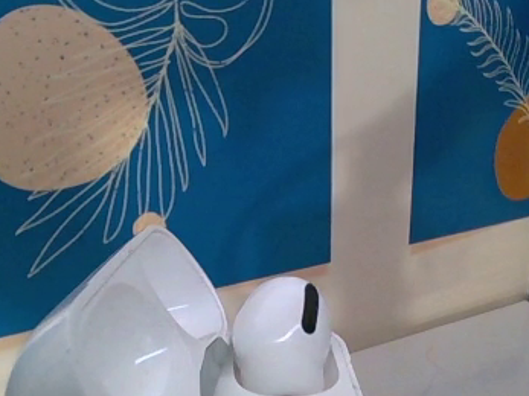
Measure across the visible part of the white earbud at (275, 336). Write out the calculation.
Real size ≈ 1.3 cm
Opposite edges: (234, 336), (330, 336)
Size in pixels = 330 − 234 = 96 px
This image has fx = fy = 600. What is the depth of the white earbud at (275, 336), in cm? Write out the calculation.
Distance = focal length × real size ÷ size in pixels = 600 × 1.3 ÷ 96 = 8.1 cm
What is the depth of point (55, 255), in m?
0.61
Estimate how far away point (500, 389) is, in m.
0.72
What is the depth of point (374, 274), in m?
0.81
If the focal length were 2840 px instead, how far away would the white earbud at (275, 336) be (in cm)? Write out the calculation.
Distance = focal length × real size ÷ size in pixels = 2840 × 1.3 ÷ 96 = 38.5 cm
